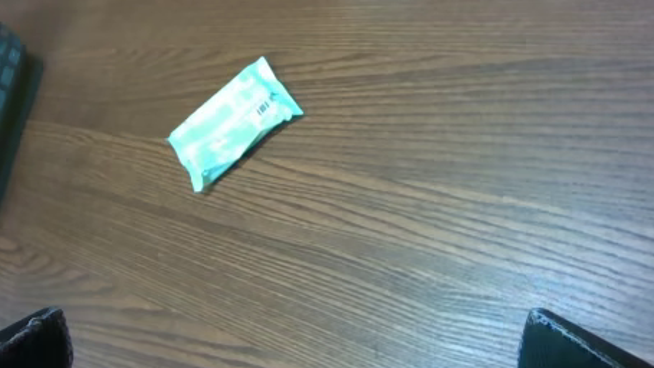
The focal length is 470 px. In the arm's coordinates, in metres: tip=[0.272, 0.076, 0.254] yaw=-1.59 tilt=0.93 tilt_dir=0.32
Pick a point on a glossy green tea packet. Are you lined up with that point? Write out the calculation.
Glossy green tea packet: pixel (253, 105)
Spot straight below the gripper: (454, 364)
Offset right in the image: about -0.157 m
Offset up in the image: about 0.233 m
Image right, in the arm's axes = (cos(yaw), sin(yaw)) = (cos(-1.59), sin(-1.59)) = (-0.019, -1.000)
Image up, in the arm's axes = (-sin(yaw), cos(yaw)) = (1.000, -0.019)
Move = offset right * image right + offset up * image up = -0.157 * (-0.019, -1.000) + 0.233 * (1.000, -0.019) = (0.236, 0.153) m
New position = tip + move = (0.272, 0.076) + (0.236, 0.153) = (0.508, 0.229) m
Length of the move = sqrt(0.236^2 + 0.153^2) = 0.281 m
Lined up (within 0.02 m)? 0.281 >= 0.02, so no
